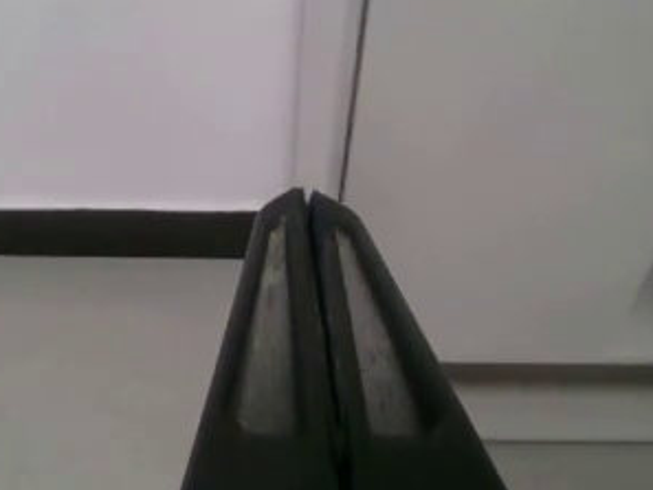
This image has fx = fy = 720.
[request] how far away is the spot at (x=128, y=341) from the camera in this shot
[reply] 71.6 cm.
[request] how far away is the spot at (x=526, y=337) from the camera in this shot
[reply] 57.7 cm.
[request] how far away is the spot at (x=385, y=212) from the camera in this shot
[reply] 46.9 cm.
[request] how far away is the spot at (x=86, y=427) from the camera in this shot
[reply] 64.9 cm.
